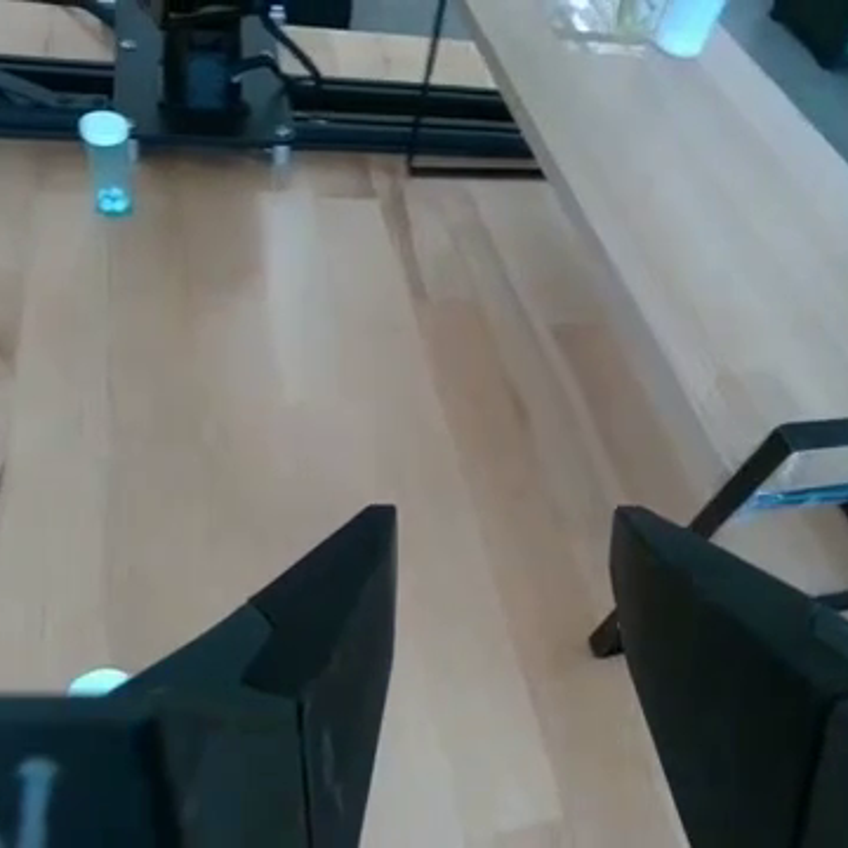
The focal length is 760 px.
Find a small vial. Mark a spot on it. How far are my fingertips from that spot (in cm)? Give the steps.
Where the fingertips would meet: pixel (501, 545), depth ≈ 10.9 cm
Small vial: pixel (102, 126), depth ≈ 46.2 cm
Forward = object depth − fingertip depth = 46.2 − 10.9 = 35.3 cm
Right of the fingertips ≈ -21.0 cm
Down from the fingertips ≈ -19.6 cm
Straight-line distance = √(forward² + right² + down²) = √(35.3² + (-21.0)² + (-19.6)²) = 45.5 cm
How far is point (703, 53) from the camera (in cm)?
50.6
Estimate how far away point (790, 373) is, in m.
0.32
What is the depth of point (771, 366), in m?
0.32
